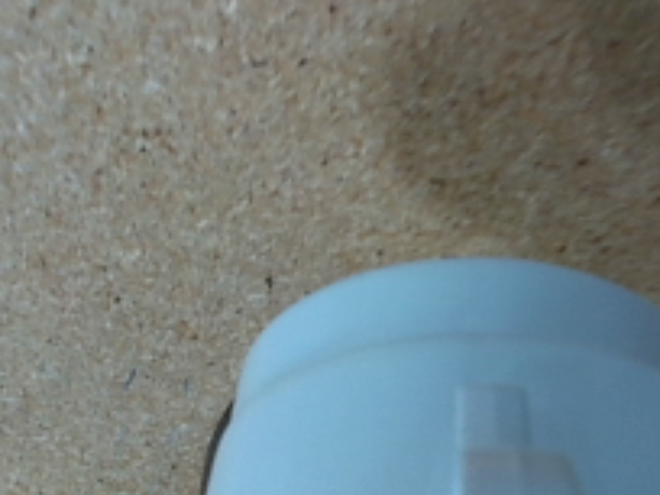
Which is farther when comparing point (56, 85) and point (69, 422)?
point (69, 422)

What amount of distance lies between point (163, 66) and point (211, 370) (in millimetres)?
84

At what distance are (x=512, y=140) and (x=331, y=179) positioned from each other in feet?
0.124

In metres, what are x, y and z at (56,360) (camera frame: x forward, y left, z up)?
(0.242, 0.065, -0.027)

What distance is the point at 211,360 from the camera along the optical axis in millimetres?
240

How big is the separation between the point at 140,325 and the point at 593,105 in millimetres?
114

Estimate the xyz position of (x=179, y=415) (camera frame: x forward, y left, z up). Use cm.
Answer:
(25.4, 3.8, -4.3)

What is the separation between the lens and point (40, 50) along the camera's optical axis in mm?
187

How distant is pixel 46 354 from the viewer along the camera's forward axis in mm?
240

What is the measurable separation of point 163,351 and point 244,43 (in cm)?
8.6

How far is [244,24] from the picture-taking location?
0.595ft

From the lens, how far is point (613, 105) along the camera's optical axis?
0.189 m

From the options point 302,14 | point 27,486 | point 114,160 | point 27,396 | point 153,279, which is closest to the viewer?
point 302,14

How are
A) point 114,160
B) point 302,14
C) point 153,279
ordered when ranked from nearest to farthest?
point 302,14, point 114,160, point 153,279

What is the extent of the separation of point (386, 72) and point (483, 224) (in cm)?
4.3

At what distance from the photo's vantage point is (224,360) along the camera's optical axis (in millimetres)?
240

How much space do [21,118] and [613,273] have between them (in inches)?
5.03

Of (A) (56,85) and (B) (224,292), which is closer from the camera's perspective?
(A) (56,85)

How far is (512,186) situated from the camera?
20.2 cm

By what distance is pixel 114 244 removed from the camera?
0.710 feet

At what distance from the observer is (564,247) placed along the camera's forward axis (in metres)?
0.213

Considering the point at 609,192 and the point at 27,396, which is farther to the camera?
the point at 27,396

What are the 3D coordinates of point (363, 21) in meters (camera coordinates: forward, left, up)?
(0.180, -0.006, 0.041)
